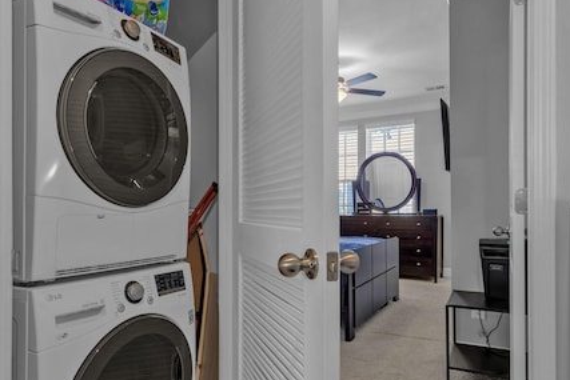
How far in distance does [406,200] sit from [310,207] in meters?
5.67

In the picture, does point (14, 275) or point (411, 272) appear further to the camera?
point (411, 272)

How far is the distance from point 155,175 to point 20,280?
19.8 inches

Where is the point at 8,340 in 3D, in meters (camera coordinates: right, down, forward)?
(-0.60, 0.33, 0.84)

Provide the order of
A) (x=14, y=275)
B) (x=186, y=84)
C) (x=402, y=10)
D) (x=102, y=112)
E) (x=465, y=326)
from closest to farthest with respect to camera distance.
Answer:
(x=14, y=275), (x=102, y=112), (x=186, y=84), (x=465, y=326), (x=402, y=10)

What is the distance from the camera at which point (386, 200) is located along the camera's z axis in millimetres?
6504

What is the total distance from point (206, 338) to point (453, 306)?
1.36 metres

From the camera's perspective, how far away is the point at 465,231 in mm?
2848

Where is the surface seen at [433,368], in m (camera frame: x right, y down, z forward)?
(0.95, 1.16, 2.60)

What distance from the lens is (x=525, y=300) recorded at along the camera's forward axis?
1.38 m

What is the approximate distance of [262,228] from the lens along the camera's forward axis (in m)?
1.28

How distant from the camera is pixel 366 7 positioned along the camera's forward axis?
352cm

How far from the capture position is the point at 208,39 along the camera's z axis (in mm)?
1923

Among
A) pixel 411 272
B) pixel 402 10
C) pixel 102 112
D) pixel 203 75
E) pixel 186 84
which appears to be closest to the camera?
pixel 102 112

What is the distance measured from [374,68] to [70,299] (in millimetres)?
4549

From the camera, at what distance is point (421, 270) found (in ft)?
18.5

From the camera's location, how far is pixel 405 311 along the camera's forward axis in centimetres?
402

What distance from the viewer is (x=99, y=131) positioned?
1.18 meters

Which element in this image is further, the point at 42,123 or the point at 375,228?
the point at 375,228

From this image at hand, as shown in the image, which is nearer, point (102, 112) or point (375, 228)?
point (102, 112)

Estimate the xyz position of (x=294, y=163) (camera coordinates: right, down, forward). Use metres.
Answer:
(0.02, -0.06, 1.05)

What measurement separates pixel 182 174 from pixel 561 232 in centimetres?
113

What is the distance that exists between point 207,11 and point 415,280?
484 cm
